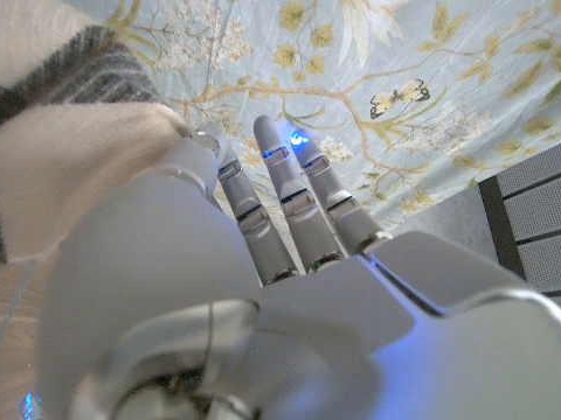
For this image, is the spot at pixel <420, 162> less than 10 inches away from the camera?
no

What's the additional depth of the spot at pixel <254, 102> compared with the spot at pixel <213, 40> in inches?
3

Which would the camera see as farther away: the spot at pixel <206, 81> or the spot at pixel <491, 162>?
spot at pixel <491, 162>

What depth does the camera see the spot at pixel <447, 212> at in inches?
47

